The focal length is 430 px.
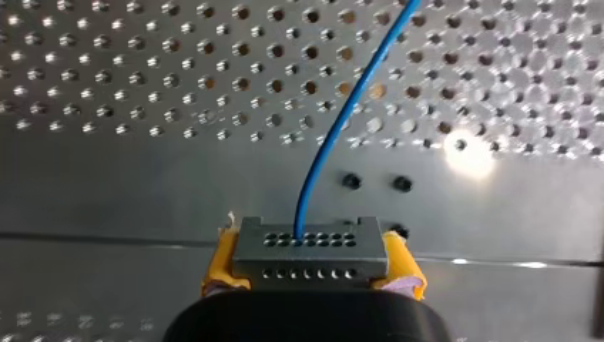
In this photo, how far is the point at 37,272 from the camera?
27.1cm

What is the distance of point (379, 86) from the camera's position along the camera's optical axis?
250mm

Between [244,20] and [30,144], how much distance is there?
148 mm

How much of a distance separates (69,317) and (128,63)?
0.165m

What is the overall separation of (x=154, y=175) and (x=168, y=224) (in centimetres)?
3.1

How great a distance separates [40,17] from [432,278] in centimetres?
27.9

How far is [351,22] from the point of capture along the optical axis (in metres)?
0.246

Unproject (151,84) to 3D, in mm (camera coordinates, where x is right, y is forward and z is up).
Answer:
(-89, 252, 57)

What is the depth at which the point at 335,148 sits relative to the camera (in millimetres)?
256

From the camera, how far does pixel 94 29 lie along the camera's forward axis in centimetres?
24.8

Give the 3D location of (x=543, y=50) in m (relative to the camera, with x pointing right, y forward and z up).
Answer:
(0.137, 0.245, 0.075)

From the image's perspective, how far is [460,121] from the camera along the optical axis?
0.828 ft

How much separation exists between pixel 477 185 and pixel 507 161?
0.022 metres

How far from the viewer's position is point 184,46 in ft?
0.814

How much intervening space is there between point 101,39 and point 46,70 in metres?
0.038

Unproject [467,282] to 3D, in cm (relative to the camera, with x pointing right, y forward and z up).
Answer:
(10.2, 26.8, -6.2)

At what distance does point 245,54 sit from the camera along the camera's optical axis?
9.80 inches

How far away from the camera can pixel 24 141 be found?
0.847 feet
